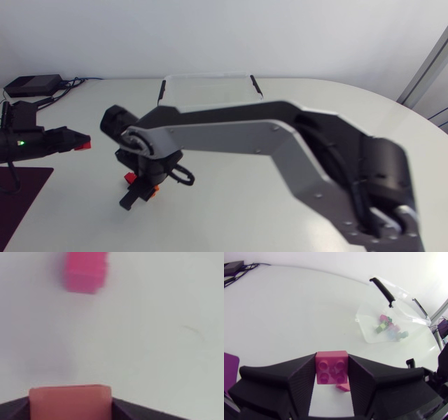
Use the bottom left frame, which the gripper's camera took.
Distance (the red brick near [70, 414], point [69, 372]) ... 6.4 centimeters
depth of point [69, 372] ... 15.7 centimeters
the red brick near [70, 414]/point [141, 287] closer to camera ... The red brick near [70, 414]
d(point [193, 386], point [51, 263]) ... 12.6 centimeters
point [141, 287] distance from point [115, 268] ... 2.2 centimeters
viewer distance to point [51, 263] ... 17.0 centimeters
point [115, 268] depth value ... 17.5 centimeters
